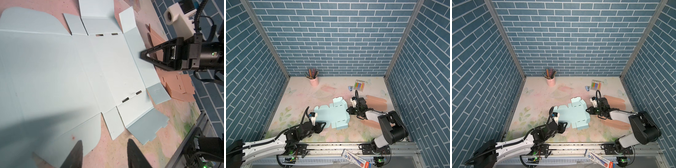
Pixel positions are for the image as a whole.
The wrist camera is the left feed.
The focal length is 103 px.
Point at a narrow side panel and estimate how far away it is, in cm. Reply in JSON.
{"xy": [144, 73], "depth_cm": 27.1}
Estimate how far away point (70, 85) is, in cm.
16.4
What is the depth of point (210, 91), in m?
0.54
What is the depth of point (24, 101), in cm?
12.4
